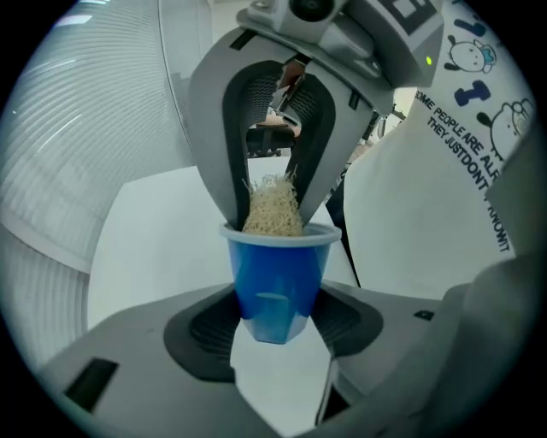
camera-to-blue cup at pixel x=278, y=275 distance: 2.5 inches
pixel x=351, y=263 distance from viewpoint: 7.9 inches
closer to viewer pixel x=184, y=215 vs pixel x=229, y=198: Pixel x=229, y=198
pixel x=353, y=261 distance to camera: 7.6 inches
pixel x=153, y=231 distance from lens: 8.0 inches
